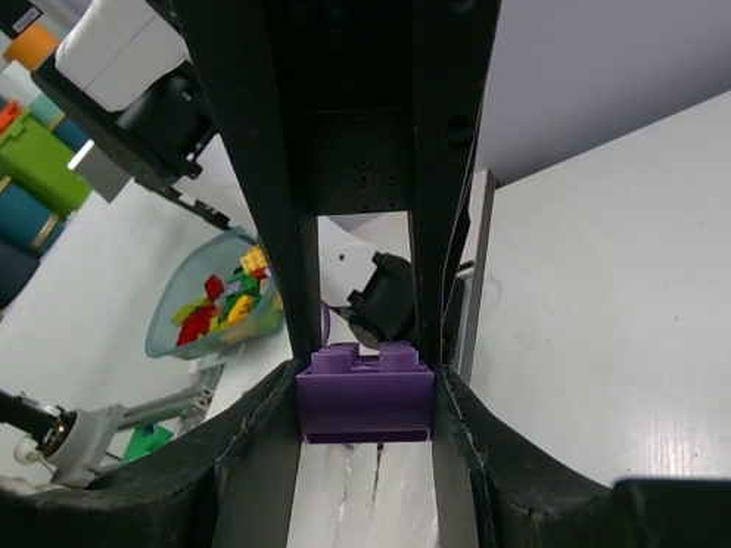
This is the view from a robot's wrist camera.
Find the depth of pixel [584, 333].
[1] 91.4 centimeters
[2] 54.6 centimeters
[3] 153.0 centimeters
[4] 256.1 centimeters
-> [2]
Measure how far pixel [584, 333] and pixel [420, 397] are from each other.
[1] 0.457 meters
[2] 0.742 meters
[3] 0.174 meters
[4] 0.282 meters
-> [1]
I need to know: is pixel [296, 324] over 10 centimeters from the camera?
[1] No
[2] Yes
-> [2]
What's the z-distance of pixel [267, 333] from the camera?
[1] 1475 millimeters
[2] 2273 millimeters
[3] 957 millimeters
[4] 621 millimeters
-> [3]
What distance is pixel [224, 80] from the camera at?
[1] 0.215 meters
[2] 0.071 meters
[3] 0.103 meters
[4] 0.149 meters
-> [4]
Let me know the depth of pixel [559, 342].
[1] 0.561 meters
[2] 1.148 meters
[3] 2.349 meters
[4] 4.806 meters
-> [1]
